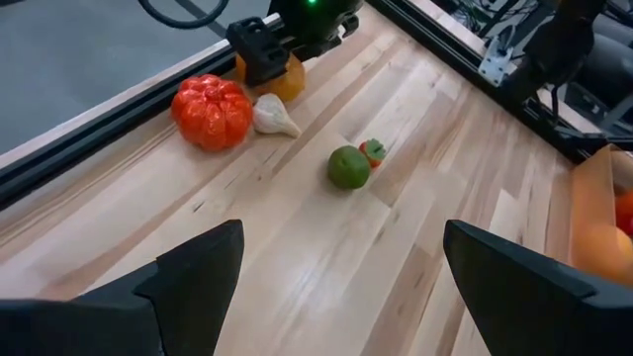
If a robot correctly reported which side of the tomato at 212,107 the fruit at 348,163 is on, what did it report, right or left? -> Right
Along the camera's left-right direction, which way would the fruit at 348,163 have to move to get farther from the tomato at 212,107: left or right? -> Right
